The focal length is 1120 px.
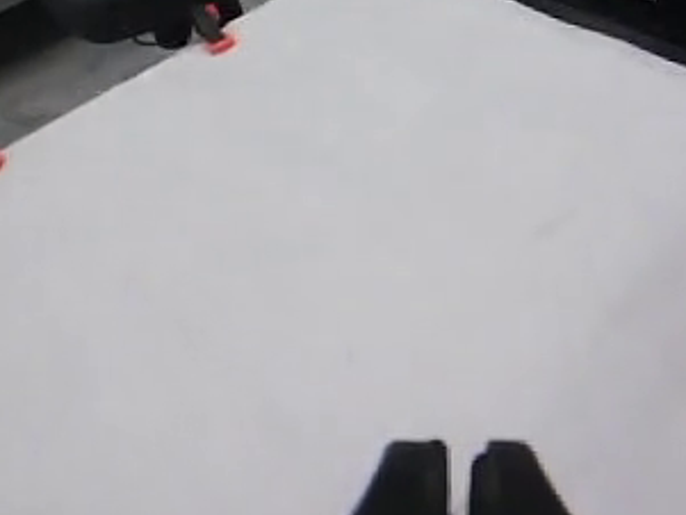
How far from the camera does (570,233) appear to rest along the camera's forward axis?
506mm

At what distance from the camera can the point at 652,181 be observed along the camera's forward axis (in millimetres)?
518

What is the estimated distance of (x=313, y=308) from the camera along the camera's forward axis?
0.517 metres

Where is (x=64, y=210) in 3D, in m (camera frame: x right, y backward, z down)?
(-0.152, -0.635, -0.026)

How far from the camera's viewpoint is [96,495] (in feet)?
1.539

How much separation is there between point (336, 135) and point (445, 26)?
0.380 ft

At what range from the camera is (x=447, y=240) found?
52.7 centimetres

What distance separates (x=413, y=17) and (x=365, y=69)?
0.059 m

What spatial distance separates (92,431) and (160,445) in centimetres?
3.6

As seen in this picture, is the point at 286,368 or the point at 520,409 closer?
the point at 520,409

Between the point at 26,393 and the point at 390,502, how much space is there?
451 mm

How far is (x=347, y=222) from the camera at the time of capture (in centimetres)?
55.9

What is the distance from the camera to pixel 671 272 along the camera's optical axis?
47.0cm

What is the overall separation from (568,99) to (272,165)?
0.165 metres

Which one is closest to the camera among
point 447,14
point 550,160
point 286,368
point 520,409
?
point 520,409

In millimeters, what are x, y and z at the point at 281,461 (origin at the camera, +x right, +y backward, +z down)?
(-24, -455, 82)

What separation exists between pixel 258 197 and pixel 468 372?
0.604 ft

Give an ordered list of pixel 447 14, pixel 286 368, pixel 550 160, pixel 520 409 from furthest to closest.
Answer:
pixel 447 14 → pixel 550 160 → pixel 286 368 → pixel 520 409

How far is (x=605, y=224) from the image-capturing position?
1.656 ft

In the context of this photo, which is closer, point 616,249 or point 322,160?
point 616,249

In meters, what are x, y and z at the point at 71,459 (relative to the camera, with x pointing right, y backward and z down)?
(-0.113, -0.489, 0.085)

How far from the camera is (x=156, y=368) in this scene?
0.518m
